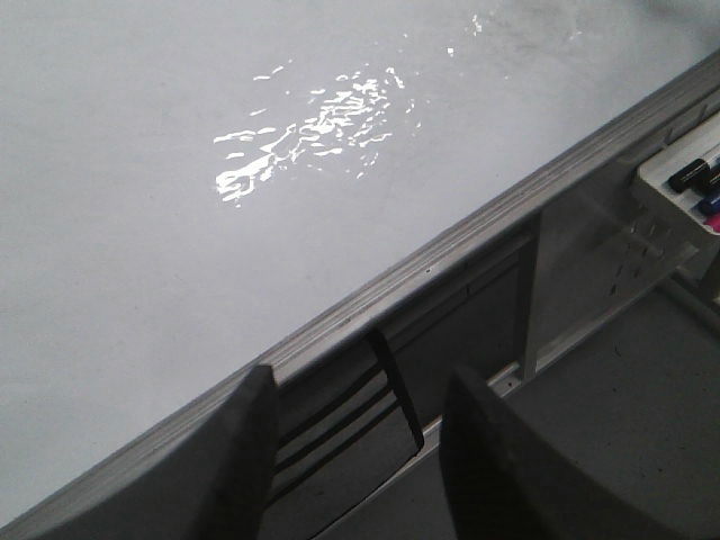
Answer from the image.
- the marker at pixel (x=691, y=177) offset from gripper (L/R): Right: 27.7 centimetres
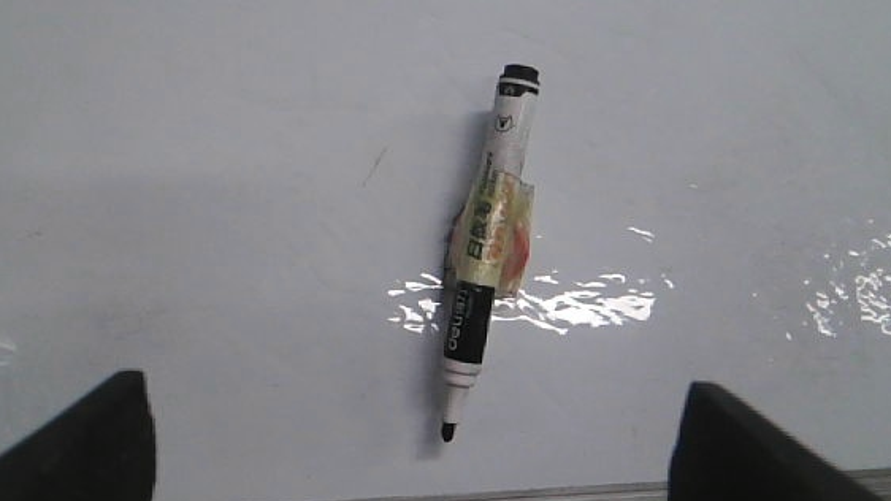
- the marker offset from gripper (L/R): Right: 2.5 centimetres
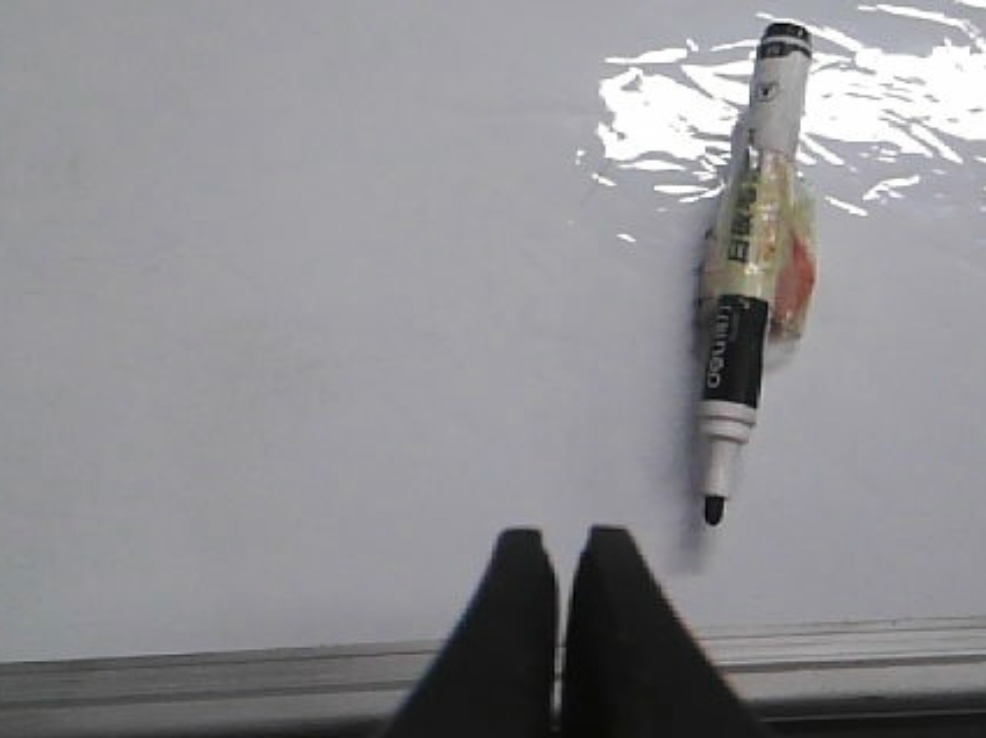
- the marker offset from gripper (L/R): Right: 5.3 centimetres
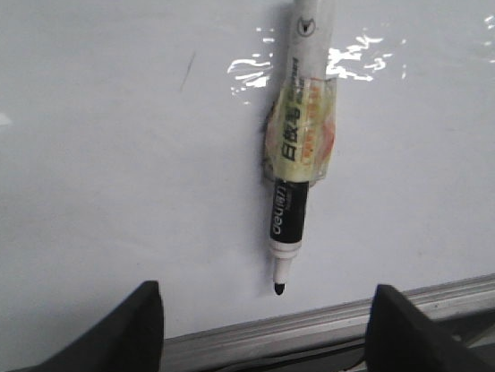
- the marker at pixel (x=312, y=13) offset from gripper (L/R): Right: 1.7 centimetres
